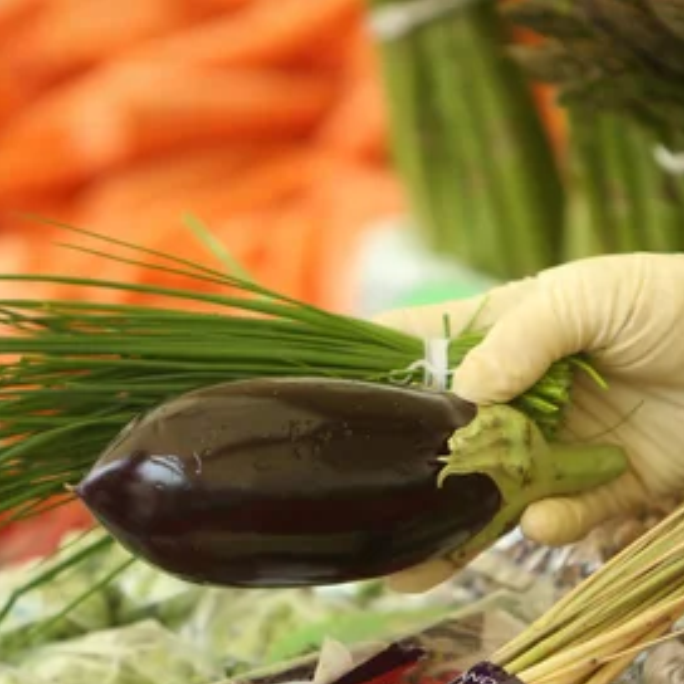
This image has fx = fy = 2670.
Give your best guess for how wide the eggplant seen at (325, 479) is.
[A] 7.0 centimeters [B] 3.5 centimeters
[A]
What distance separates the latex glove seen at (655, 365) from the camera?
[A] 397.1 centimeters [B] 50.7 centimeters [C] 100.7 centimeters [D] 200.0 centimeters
[C]
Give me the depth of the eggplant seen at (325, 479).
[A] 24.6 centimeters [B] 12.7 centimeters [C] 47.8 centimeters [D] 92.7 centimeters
[D]
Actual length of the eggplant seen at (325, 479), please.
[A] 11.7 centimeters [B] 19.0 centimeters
[B]
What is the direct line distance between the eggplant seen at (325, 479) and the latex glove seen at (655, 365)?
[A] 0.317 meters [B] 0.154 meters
[B]
